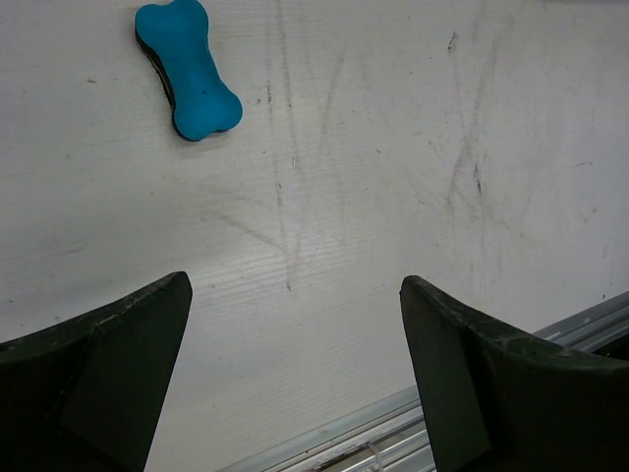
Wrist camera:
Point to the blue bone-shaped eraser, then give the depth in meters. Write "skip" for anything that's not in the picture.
[188, 69], 0.209 m
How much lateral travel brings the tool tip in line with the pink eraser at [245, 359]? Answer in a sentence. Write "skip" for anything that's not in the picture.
skip
